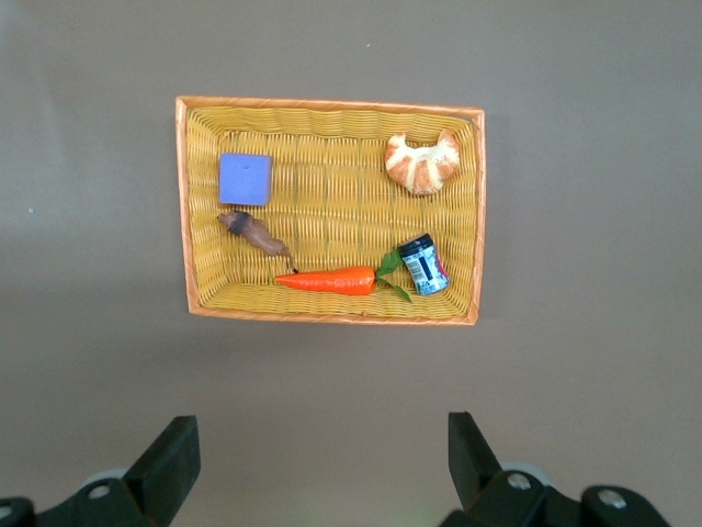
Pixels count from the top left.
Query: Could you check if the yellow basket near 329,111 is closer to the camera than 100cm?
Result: Yes
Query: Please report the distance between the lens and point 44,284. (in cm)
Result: 62.8cm
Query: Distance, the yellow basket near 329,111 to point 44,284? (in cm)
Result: 49.5cm
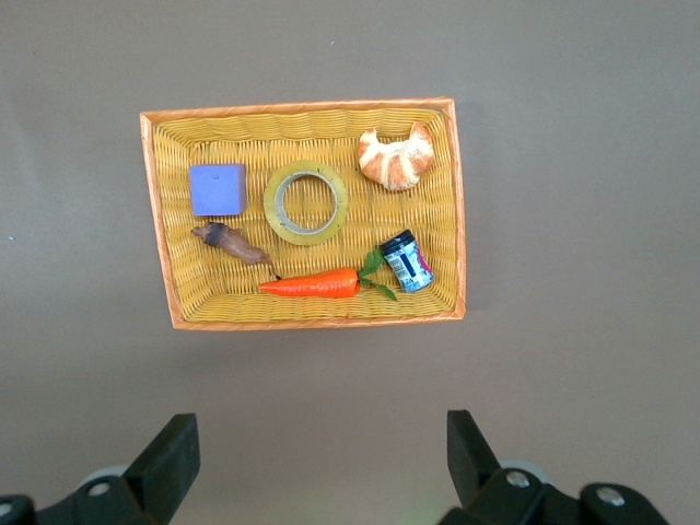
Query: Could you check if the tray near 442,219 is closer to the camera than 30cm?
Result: No
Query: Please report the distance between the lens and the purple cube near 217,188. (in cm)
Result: 53.7cm
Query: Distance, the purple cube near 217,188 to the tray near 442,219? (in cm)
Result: 30.0cm
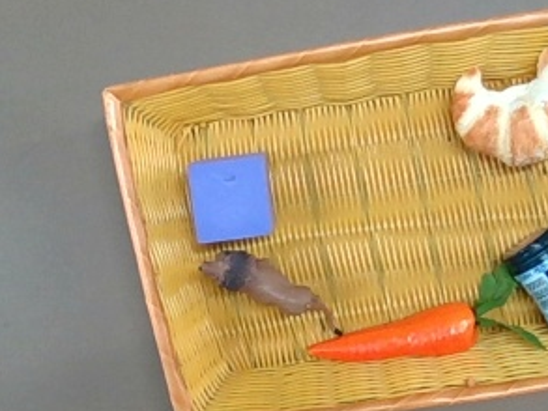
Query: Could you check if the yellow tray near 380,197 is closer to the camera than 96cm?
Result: Yes
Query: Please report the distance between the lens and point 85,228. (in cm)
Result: 65.6cm
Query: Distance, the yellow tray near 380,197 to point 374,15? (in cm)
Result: 15.2cm
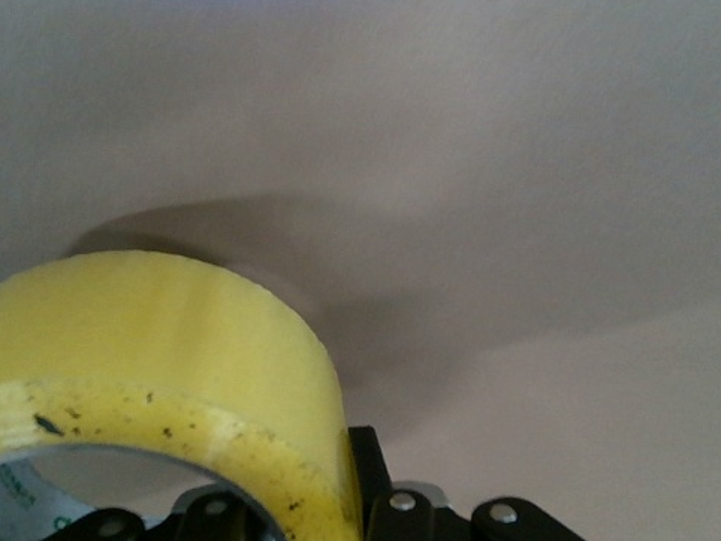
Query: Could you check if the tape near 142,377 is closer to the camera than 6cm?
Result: No
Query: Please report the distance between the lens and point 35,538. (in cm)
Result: 15.0cm
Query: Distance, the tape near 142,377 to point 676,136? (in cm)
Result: 14.3cm
